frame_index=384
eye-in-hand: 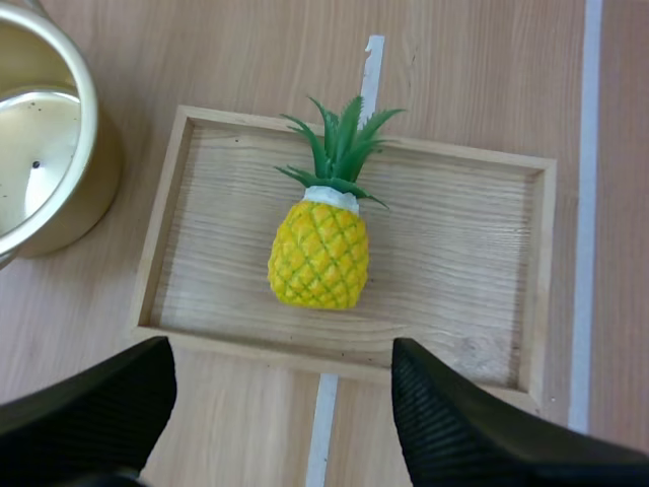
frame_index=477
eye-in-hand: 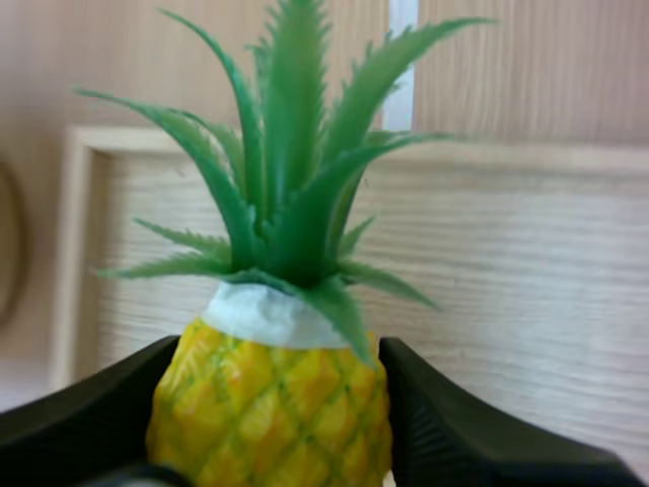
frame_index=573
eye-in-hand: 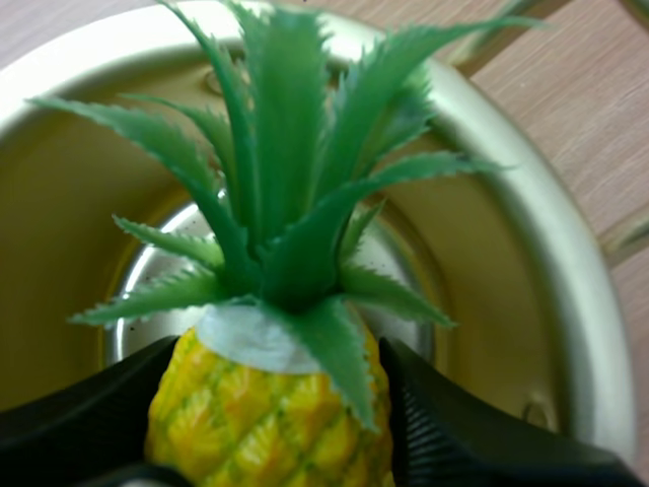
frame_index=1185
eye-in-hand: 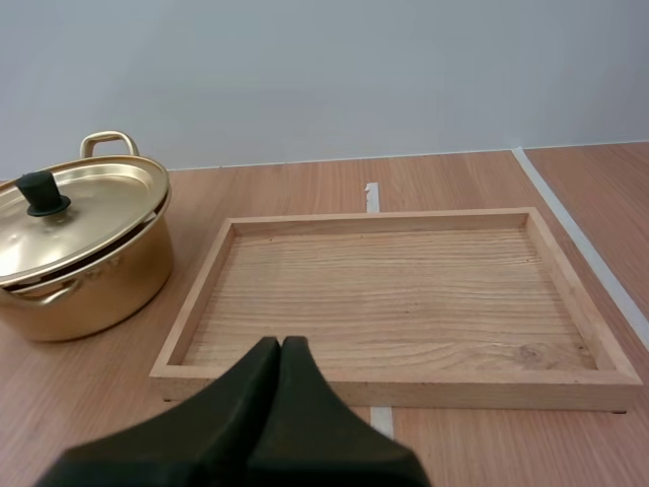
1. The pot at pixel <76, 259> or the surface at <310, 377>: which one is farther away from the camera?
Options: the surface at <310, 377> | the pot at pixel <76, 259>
the pot at pixel <76, 259>
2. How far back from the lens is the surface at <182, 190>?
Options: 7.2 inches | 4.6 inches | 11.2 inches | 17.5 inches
17.5 inches
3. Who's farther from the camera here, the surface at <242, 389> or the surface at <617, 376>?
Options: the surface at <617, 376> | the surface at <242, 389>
the surface at <617, 376>
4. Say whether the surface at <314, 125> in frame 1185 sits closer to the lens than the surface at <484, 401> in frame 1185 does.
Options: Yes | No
No
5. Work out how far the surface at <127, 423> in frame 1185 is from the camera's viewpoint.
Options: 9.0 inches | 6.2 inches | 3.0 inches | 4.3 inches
9.0 inches
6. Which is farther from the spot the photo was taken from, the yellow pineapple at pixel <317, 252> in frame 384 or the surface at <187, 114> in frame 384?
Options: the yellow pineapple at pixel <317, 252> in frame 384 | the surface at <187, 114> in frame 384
the surface at <187, 114> in frame 384
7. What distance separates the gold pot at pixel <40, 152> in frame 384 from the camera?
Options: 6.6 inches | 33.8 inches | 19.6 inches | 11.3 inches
11.3 inches
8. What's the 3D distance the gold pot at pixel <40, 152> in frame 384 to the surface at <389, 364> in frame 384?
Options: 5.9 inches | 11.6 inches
11.6 inches
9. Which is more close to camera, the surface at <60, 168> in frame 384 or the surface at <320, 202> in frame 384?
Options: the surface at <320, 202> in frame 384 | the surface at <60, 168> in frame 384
the surface at <320, 202> in frame 384
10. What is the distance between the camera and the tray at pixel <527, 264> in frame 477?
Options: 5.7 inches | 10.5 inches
5.7 inches
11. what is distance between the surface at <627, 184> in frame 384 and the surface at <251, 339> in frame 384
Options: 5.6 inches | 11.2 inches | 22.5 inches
11.2 inches
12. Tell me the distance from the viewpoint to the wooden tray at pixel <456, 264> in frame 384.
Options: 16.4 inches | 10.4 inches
10.4 inches
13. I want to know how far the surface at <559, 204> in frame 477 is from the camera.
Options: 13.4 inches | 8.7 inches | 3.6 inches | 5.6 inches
5.6 inches
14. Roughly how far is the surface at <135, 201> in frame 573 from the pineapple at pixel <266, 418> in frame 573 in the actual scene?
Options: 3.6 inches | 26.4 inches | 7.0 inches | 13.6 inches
3.6 inches
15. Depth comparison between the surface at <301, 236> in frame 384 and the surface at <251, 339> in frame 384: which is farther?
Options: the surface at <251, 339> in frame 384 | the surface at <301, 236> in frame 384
the surface at <251, 339> in frame 384
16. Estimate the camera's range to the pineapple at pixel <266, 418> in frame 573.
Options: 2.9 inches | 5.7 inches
2.9 inches
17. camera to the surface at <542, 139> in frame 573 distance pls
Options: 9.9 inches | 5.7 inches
5.7 inches
